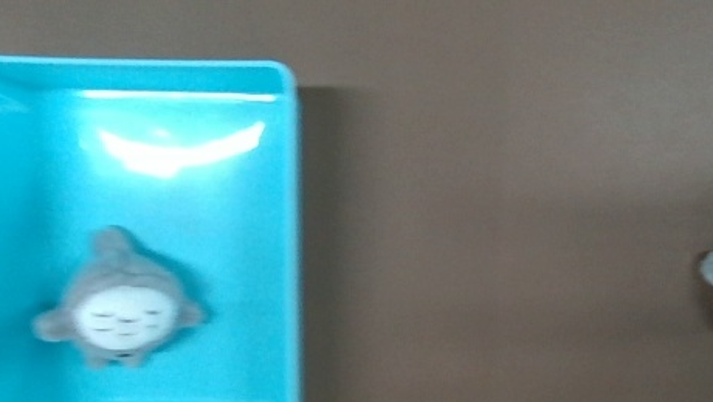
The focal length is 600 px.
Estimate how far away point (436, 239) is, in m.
0.523
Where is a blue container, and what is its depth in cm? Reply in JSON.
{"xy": [55, 149], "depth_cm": 49.7}
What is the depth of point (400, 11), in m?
0.485
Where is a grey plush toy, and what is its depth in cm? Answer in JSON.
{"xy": [126, 304], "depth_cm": 45.5}
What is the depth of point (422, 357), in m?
0.543
